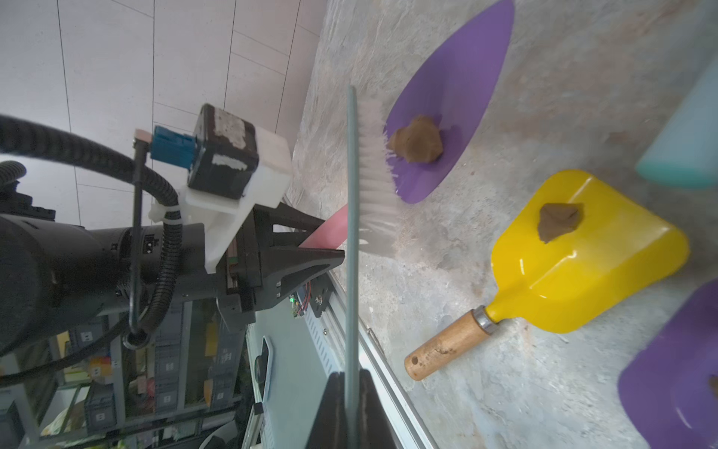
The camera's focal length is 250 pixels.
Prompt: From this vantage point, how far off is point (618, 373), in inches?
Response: 5.6 inches

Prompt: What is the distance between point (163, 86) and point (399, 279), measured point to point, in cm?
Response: 61.6 centimetres

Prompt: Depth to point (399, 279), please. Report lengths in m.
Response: 0.296 metres

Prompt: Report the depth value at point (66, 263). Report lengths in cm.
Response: 11.8 centimetres

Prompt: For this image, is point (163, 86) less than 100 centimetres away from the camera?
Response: Yes

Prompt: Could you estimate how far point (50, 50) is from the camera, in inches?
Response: 17.8 inches

